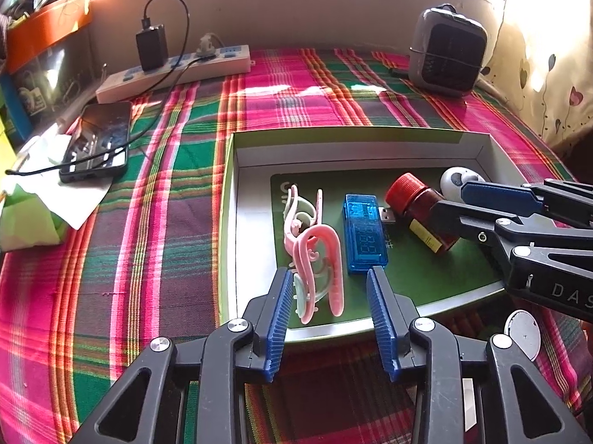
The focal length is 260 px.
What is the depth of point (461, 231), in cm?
13.0
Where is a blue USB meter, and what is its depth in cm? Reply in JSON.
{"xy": [365, 234], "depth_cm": 15.8}
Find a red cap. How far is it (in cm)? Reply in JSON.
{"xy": [406, 192], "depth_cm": 17.3}
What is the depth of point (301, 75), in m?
0.344
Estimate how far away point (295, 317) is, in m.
0.135
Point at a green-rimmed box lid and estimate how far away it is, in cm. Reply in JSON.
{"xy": [350, 136], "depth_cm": 20.3}
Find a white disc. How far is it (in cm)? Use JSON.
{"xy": [522, 333], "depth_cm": 10.5}
